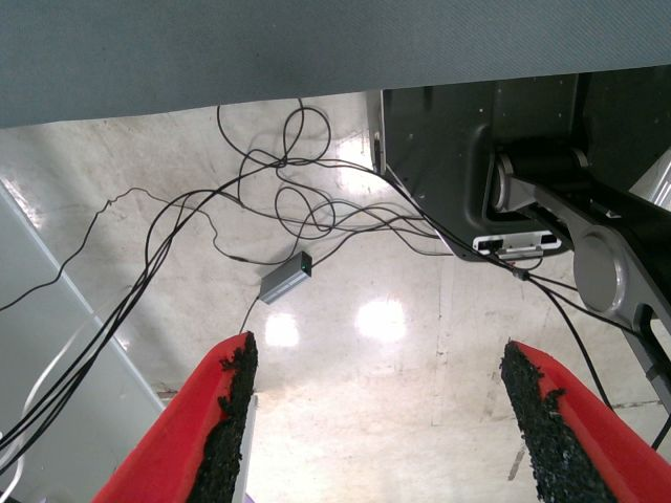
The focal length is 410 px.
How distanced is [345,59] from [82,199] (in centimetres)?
131.9

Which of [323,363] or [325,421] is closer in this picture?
[323,363]

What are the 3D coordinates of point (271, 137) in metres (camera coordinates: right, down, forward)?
(-0.197, -0.324, 1.120)

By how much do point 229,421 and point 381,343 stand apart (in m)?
1.707

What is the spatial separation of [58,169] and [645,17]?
1.379 meters

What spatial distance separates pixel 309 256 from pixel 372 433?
135.6cm

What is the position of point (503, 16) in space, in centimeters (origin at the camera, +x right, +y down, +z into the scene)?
(6.7, -10.0, 16.8)

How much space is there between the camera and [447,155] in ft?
2.785

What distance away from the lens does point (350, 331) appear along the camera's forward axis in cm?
168.2

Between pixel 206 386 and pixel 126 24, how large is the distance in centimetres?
16.1

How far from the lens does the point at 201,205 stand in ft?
4.100

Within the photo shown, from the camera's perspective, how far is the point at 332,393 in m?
1.989

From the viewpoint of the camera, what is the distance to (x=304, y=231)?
1335 millimetres

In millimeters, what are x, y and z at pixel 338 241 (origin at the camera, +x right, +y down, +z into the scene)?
(-15, -47, 1368)

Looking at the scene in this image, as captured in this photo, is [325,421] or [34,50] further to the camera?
[325,421]

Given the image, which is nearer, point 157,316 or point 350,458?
point 157,316

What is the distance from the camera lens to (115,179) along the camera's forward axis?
1188 millimetres

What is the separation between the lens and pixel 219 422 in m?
0.071

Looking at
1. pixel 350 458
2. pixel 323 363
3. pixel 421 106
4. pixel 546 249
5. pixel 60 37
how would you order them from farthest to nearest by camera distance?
pixel 350 458 → pixel 323 363 → pixel 546 249 → pixel 421 106 → pixel 60 37

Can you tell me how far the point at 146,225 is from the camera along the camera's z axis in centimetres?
129.5

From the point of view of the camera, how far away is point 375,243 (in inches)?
54.44

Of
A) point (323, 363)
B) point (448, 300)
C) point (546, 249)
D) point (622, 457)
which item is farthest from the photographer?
point (323, 363)

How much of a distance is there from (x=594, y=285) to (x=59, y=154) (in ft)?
4.320
